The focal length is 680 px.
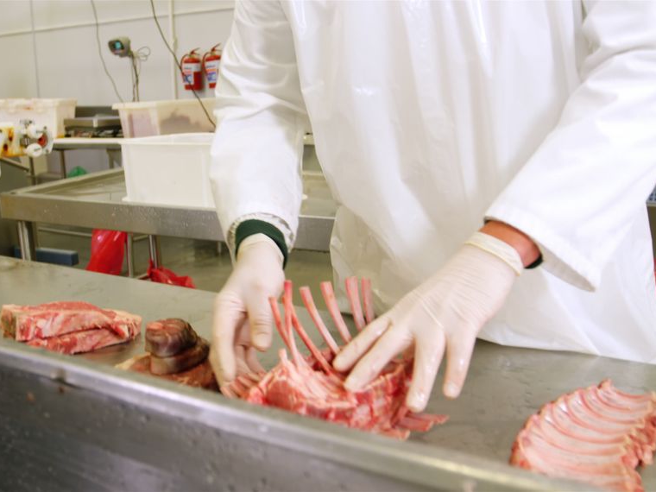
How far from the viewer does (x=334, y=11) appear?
1.14m

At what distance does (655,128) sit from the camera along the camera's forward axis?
90 centimetres

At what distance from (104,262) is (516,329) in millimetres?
2157

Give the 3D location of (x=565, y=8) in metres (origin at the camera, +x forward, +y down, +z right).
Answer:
(1.00, -0.34, 0.34)

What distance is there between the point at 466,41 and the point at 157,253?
2131 mm

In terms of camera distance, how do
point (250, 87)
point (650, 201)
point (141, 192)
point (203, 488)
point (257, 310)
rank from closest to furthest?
point (203, 488)
point (257, 310)
point (250, 87)
point (141, 192)
point (650, 201)

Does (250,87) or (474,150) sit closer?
(474,150)

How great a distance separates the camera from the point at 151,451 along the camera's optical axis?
673 millimetres

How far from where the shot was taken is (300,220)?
6.26 feet

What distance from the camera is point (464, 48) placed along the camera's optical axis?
3.48 feet

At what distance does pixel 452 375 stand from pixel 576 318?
0.41 meters

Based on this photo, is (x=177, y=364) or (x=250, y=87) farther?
(x=250, y=87)

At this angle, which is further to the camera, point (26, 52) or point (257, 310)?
point (26, 52)

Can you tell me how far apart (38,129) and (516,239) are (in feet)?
5.30

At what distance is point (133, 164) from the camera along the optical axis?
220cm

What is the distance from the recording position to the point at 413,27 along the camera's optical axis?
108 centimetres

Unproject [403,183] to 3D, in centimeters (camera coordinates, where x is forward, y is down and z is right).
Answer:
(117, -11, 13)

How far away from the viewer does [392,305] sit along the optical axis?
128cm

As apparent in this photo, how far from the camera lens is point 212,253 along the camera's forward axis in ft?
16.4

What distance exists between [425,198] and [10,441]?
73 cm

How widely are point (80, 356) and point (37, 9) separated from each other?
523 cm

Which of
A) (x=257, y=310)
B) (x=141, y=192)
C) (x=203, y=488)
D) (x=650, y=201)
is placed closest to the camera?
(x=203, y=488)

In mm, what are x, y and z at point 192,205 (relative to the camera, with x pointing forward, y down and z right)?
(2124, -126, -427)
